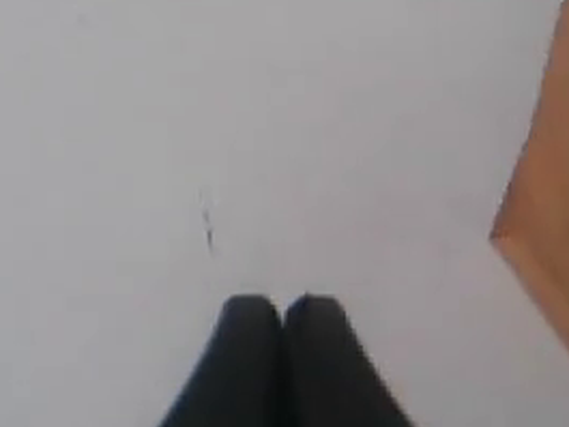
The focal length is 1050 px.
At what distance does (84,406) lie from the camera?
449mm

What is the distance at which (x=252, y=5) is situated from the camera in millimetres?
674

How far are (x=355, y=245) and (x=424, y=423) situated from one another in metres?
0.102

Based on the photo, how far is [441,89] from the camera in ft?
2.064

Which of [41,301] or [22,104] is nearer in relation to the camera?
[41,301]

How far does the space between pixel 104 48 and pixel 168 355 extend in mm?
229

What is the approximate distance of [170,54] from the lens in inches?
24.70

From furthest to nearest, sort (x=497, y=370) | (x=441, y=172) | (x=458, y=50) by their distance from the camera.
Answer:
1. (x=458, y=50)
2. (x=441, y=172)
3. (x=497, y=370)

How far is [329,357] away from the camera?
102 millimetres

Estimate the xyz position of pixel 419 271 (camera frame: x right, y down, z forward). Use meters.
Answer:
(0.066, 0.028, 0.520)

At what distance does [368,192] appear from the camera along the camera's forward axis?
1.826ft

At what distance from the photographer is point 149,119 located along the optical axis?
58.1 cm

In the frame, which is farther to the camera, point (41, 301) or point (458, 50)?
point (458, 50)

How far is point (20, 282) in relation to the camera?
491mm

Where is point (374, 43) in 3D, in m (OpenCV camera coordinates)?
(0.057, -0.106, 0.656)

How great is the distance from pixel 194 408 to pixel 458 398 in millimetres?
390

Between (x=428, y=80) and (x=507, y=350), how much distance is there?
7.92 inches

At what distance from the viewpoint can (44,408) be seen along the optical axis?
0.446 m

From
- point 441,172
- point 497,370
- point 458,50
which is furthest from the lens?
point 458,50

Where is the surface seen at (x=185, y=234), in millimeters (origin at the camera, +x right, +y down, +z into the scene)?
(-49, 10, 522)

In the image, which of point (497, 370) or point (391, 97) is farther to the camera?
point (391, 97)

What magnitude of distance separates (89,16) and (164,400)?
289 millimetres

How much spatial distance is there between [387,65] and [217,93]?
0.110 meters
